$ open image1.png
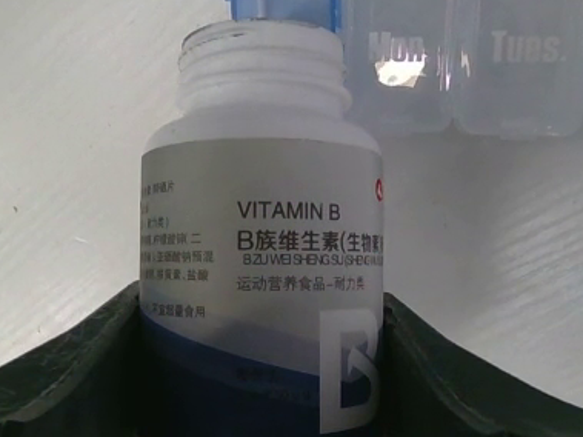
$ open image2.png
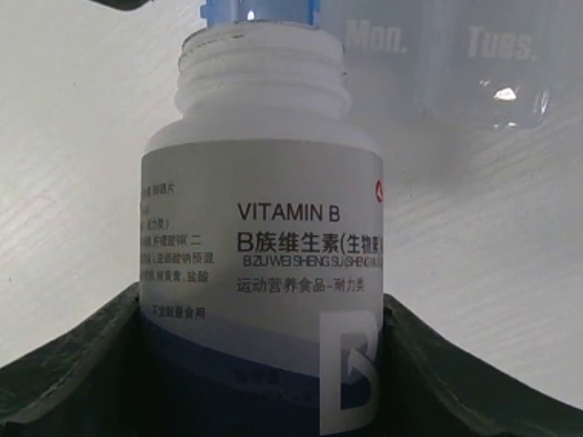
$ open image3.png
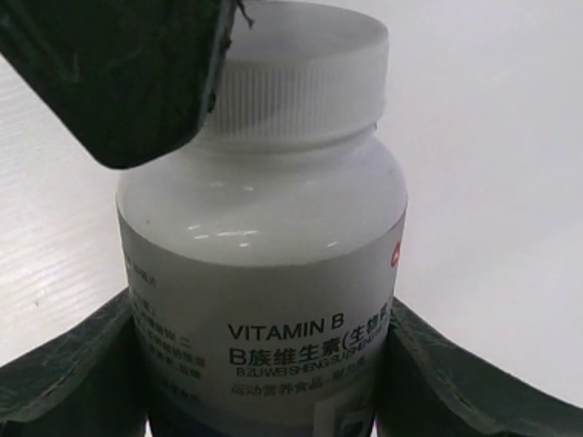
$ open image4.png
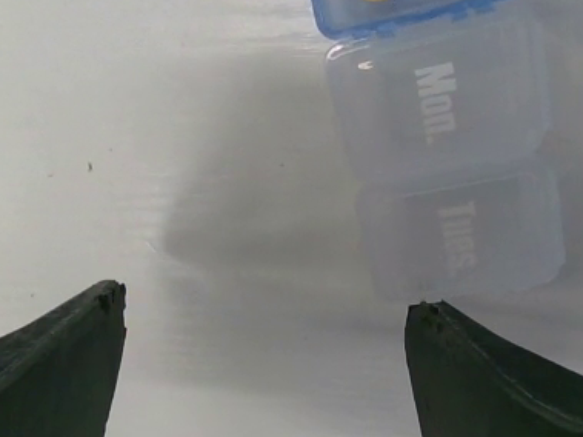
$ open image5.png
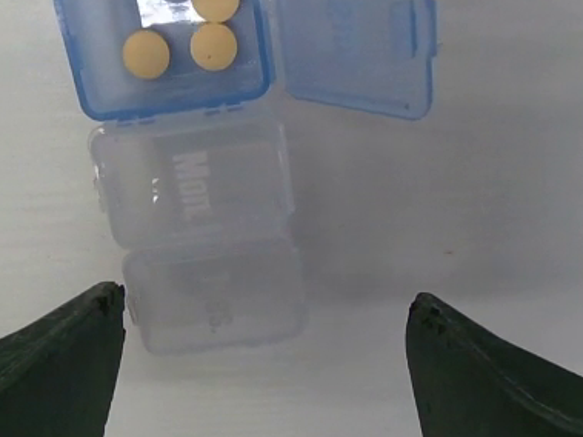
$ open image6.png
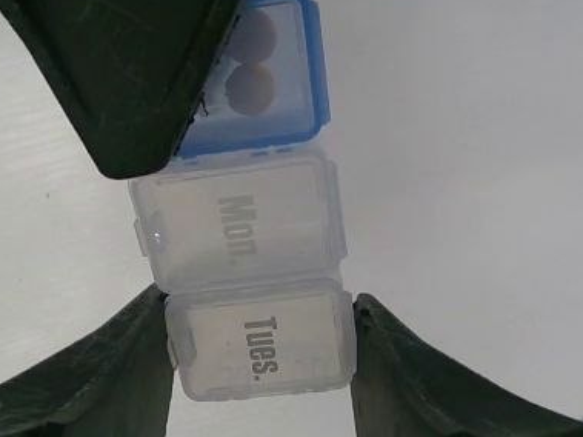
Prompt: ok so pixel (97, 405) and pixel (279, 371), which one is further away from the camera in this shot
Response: Pixel (279, 371)

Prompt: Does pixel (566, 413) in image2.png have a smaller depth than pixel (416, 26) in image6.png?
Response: Yes

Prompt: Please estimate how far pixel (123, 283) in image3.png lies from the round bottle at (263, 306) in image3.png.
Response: 25.8 centimetres

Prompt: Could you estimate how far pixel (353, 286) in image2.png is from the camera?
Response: 10.8 centimetres

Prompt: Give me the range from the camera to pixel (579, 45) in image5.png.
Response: 13.9 centimetres

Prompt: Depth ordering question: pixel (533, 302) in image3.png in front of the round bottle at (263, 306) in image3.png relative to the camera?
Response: No

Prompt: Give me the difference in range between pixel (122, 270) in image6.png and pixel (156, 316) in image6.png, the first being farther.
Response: 19.5 centimetres

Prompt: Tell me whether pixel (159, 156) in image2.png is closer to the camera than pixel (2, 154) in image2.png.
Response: Yes

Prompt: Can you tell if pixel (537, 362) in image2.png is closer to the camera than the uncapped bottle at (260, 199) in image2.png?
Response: No

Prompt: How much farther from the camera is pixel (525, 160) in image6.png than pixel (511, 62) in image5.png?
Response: 20.4 centimetres

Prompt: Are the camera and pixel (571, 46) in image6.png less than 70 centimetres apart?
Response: Yes

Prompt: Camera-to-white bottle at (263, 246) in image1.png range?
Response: 10.2 centimetres

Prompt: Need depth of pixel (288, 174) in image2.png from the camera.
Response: 10.4 centimetres

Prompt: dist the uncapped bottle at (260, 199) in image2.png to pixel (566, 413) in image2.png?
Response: 5.6 centimetres

